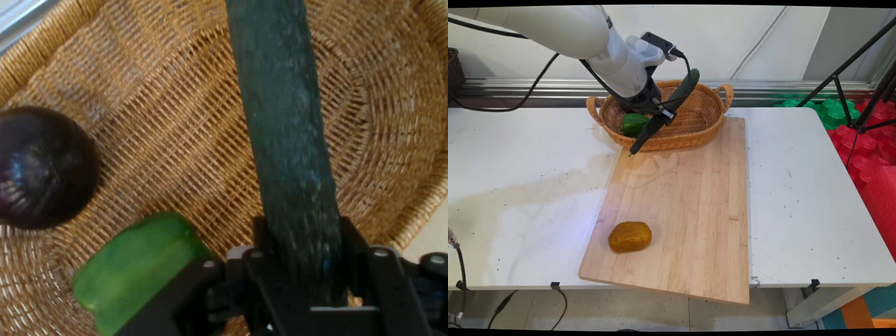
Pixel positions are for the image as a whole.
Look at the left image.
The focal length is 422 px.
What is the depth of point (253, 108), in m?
0.158
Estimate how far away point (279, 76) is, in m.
0.152
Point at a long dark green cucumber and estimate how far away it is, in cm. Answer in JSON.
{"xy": [284, 134], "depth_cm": 15.3}
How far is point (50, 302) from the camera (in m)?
0.296
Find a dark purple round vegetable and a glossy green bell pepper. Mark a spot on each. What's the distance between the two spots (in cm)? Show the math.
Dark purple round vegetable: pixel (42, 175), depth ≈ 26.0 cm
Glossy green bell pepper: pixel (136, 276), depth ≈ 23.6 cm
Difference in the image plane ≈ 8.4 cm
Depth difference = 26.0 − 23.6 = 2.4 cm
Straight-line distance = √(difference in the image plane² + depth difference²) = √(8.4² + 2.4²) = 8.7 cm
